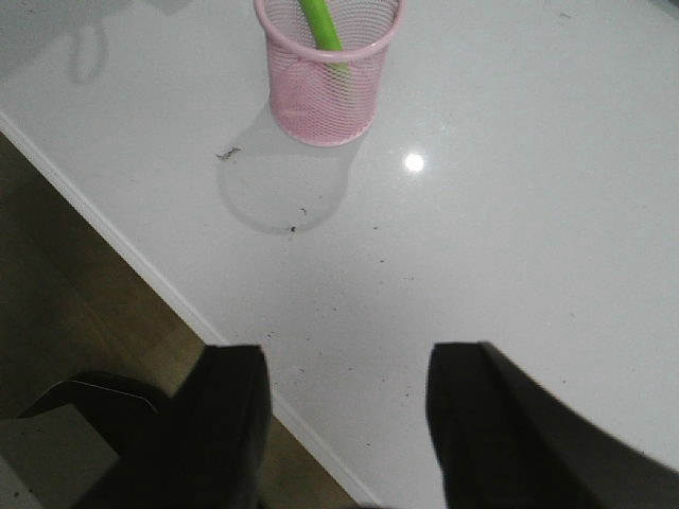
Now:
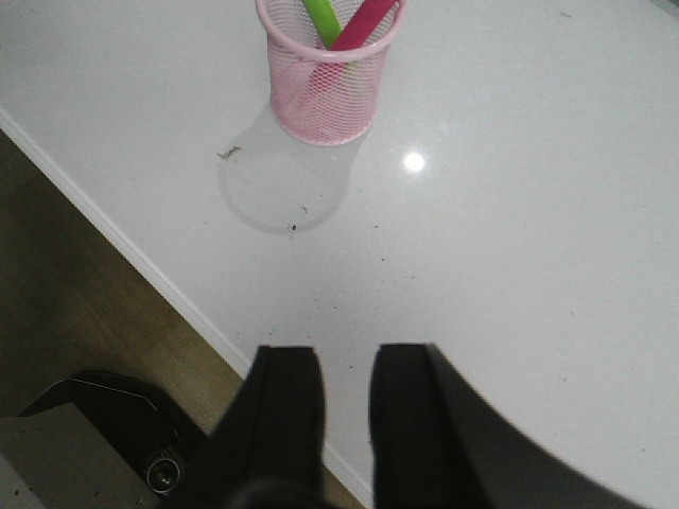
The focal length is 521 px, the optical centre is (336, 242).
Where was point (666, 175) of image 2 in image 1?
[667, 176]
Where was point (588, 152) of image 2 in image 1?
[588, 153]
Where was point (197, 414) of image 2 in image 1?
hidden
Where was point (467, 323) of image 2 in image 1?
[466, 325]
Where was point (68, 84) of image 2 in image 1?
[66, 84]
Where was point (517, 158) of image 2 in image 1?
[517, 159]
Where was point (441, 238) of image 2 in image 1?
[441, 239]
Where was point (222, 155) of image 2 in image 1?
[221, 156]
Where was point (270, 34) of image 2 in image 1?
[268, 34]
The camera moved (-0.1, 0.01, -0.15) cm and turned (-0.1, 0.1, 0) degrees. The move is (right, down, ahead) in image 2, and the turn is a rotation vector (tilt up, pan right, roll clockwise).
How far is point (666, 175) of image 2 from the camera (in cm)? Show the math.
In image 1: (667, 176)
Lens distortion: small
Corrected for the turn = (667, 176) rotated by (0.1, -0.1, 0) degrees = (666, 175)
Disparity in x = 666 - 666 = 0 px, too small to triangulate
Estimated depth ≈ 39.5 cm
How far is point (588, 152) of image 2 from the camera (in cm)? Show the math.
In image 1: (588, 153)
Lens distortion: small
Corrected for the turn = (588, 153) rotated by (0.1, -0.1, 0) degrees = (587, 152)
Disparity in x = 587 - 588 = -1 px, too small to triangulate
Estimated depth ≈ 39.8 cm
